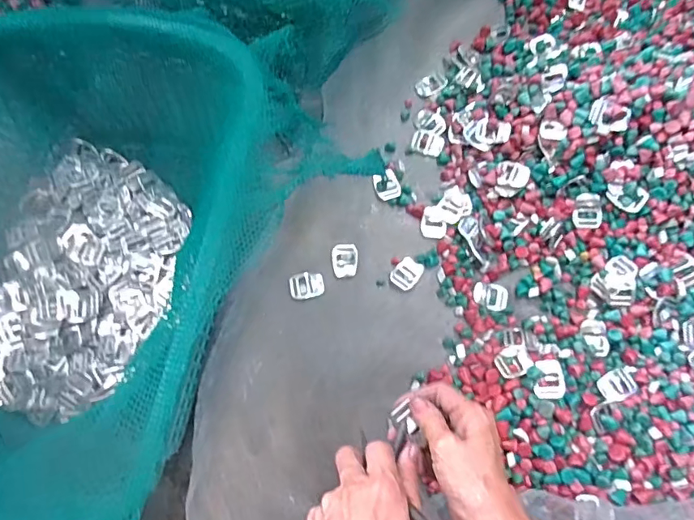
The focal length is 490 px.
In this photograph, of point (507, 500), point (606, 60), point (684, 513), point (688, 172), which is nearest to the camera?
point (507, 500)

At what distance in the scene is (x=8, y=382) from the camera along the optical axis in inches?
19.81

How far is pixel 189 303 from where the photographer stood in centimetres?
50.9

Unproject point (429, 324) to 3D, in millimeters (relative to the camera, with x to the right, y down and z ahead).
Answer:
(93, 73, 556)

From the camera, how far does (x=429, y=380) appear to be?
528 mm

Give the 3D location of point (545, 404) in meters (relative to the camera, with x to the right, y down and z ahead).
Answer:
(0.203, 0.148, 0.505)

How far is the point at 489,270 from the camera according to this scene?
572mm

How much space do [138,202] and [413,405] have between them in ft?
1.239

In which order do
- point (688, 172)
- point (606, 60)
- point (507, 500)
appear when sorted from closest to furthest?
point (507, 500)
point (688, 172)
point (606, 60)

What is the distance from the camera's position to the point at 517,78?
1.956 feet

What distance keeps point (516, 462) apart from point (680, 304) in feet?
0.835

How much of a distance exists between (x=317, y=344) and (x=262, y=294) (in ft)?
0.274

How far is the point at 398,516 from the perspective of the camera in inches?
12.83

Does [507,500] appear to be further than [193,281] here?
No

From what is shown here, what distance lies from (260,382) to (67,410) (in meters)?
0.189

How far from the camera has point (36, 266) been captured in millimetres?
531

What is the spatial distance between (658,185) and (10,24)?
2.316 ft

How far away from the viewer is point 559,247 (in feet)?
1.877

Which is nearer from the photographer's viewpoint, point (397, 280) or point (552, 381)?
point (552, 381)

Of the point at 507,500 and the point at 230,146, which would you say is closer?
the point at 507,500

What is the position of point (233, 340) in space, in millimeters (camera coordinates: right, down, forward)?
(-121, 86, 521)

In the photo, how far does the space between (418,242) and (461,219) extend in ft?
0.188

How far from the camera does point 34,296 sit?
0.521 meters
